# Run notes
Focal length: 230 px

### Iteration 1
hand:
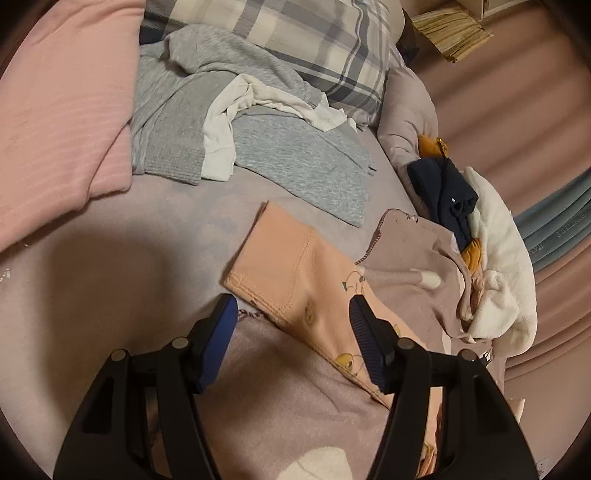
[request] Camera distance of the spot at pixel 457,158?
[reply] 944 mm
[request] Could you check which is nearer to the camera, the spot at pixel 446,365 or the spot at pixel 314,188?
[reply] the spot at pixel 446,365
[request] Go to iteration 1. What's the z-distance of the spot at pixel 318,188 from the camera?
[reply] 204 mm

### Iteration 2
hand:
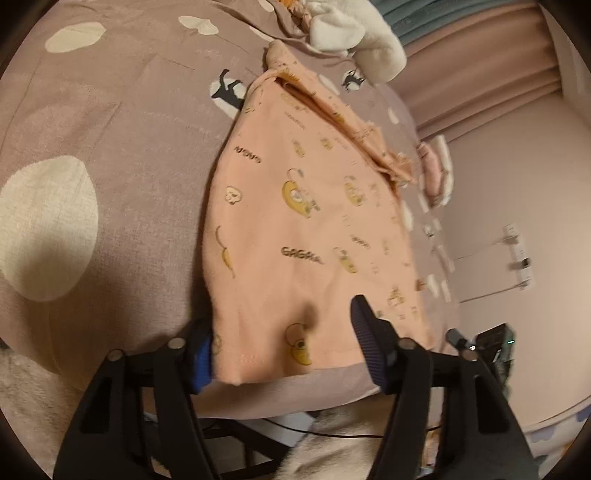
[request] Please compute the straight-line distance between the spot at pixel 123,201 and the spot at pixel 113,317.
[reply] 52 mm
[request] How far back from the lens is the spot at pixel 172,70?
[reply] 120 mm
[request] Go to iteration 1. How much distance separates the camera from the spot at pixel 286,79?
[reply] 193 mm
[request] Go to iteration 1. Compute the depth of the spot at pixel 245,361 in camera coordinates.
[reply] 96 mm
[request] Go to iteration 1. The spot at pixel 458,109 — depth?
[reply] 829 mm
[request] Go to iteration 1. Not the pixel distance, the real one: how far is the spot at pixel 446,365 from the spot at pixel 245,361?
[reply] 88 mm
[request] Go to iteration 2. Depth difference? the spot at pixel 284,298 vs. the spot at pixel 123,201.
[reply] 41 mm
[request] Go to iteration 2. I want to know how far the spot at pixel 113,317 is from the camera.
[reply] 65 mm
